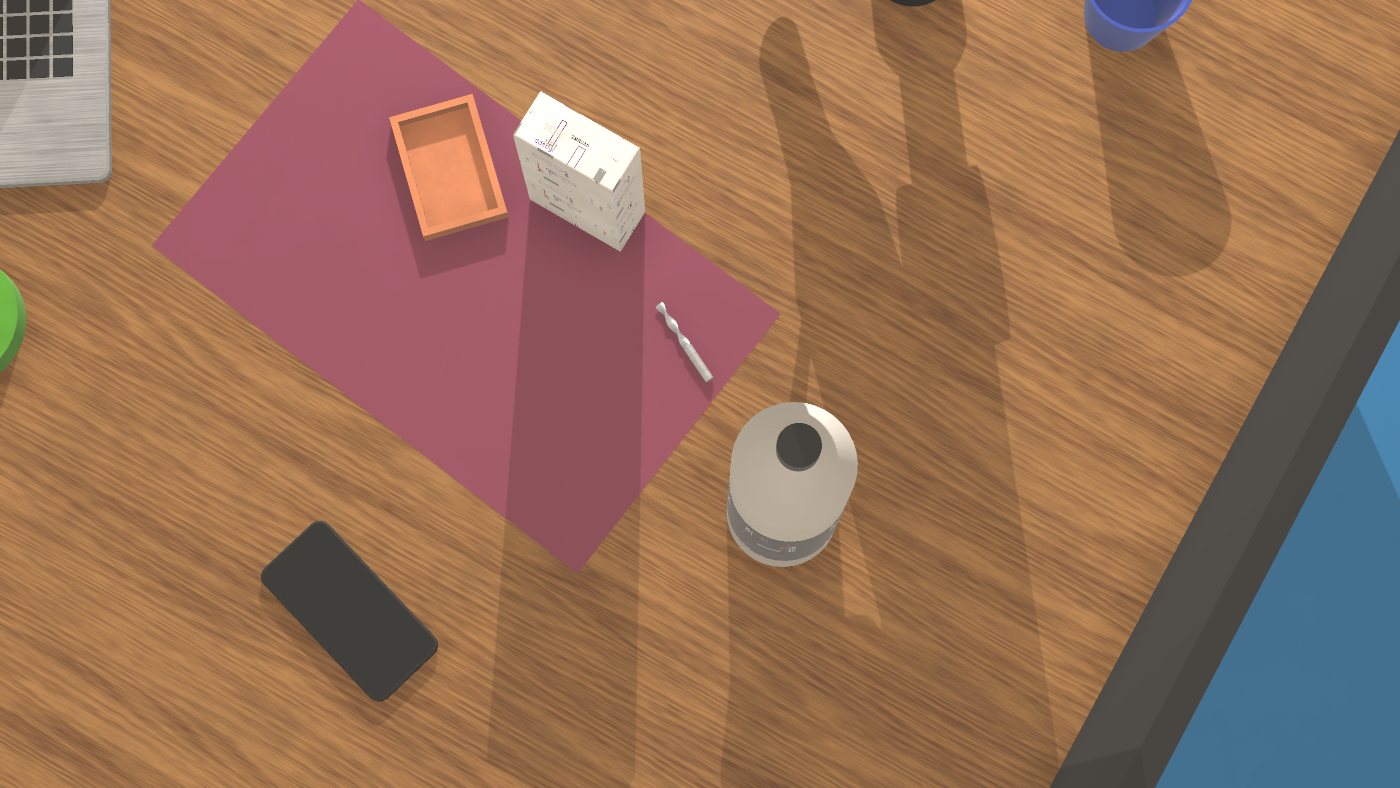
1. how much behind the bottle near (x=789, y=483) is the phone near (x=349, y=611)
by 0.25 m
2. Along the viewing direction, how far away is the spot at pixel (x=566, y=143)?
The depth is 1.69 m.
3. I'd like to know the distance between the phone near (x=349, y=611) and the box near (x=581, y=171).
Best guess: 0.40 m.
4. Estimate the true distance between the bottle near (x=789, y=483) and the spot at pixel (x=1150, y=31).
About 0.53 m, straight-line.
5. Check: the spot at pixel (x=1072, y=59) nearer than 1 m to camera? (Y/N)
N.
